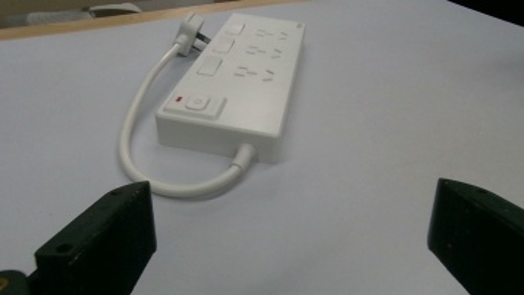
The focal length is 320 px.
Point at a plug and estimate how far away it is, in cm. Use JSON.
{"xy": [188, 33], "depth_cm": 30.7}
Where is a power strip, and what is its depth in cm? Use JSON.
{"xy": [223, 109], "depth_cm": 22.3}
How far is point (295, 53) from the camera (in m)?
0.297
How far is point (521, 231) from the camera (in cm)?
6.8
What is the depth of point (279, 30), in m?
0.334
